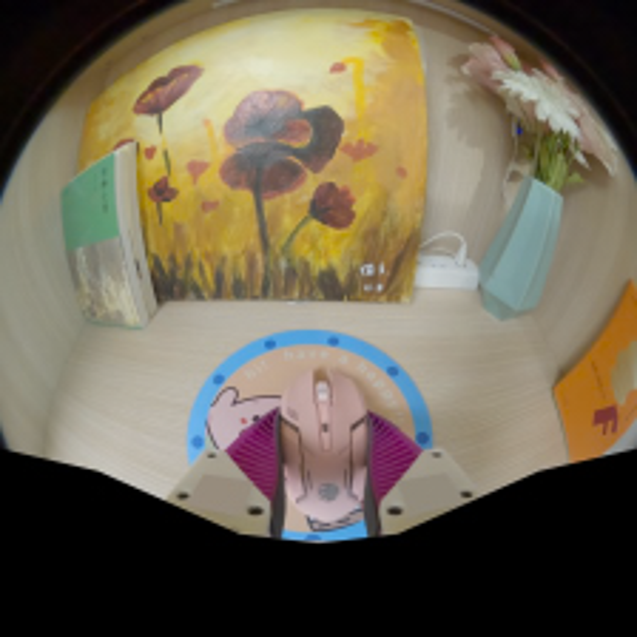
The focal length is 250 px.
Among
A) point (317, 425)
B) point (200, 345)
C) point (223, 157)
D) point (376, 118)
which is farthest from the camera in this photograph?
point (200, 345)

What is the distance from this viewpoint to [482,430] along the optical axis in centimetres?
18.0

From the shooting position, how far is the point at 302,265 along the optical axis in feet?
0.88

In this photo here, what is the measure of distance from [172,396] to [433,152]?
0.43 meters

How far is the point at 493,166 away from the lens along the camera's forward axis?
0.24m

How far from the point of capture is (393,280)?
27.0cm

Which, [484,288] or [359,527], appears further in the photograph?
[484,288]

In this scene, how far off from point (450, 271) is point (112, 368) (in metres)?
0.47

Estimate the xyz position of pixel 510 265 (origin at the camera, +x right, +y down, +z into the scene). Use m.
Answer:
(0.231, -0.062, 0.228)

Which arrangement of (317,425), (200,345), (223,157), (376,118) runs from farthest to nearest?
1. (200,345)
2. (223,157)
3. (376,118)
4. (317,425)

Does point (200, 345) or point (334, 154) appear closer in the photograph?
point (334, 154)

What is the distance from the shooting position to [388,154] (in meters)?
0.20

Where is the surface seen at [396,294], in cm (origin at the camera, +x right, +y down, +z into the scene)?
(9.1, -2.7, 28.0)

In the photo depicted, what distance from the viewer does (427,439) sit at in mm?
181

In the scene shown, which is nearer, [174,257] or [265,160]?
[265,160]

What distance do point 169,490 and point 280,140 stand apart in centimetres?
33.4

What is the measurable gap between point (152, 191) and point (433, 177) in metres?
0.37

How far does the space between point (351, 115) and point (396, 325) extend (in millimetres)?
232

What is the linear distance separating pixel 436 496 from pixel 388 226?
23.6cm

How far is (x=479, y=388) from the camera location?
213 mm

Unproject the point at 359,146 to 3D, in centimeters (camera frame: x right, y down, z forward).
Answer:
(3.9, -16.3, 19.3)

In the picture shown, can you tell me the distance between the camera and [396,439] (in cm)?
11.4

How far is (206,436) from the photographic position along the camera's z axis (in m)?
0.18
